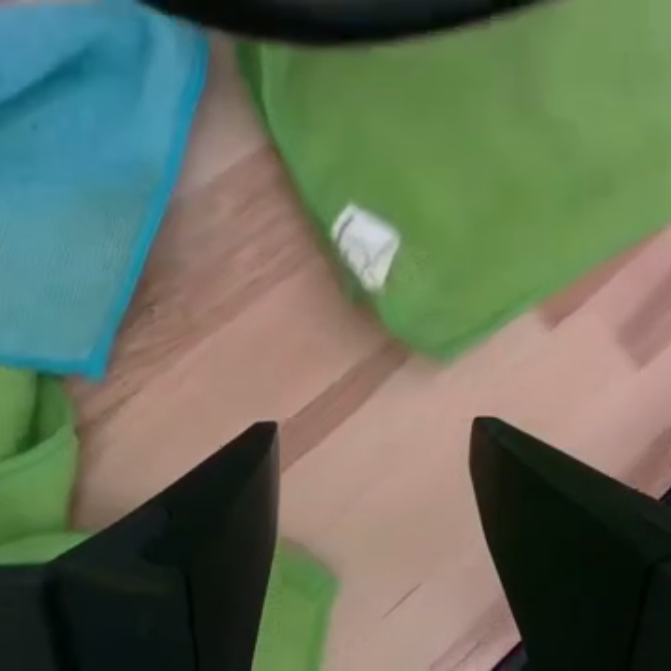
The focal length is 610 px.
required TCP move to reach the green towel located at column 517, row 138:
7 cm right, then 5 cm up, then 18 cm forward
fingertips → the small white tag located at column 368, row 239:
14 cm
